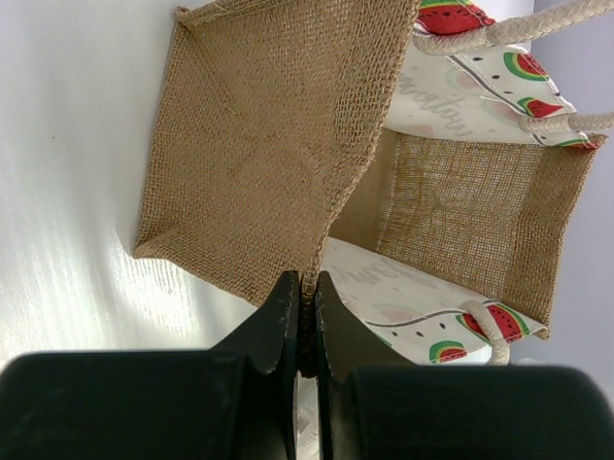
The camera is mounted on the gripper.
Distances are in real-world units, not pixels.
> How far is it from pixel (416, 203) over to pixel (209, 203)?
0.184 meters
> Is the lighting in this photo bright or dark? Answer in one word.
Bright
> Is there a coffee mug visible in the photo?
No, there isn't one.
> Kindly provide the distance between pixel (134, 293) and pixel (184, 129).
0.099 meters
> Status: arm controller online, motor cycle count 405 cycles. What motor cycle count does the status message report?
405 cycles
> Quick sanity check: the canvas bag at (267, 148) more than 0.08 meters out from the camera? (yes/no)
yes
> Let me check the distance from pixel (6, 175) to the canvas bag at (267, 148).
0.120 meters
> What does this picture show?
A black gripper is at the edge of an open, brown woven bag with rope handles and a watermelon print on a white surface.
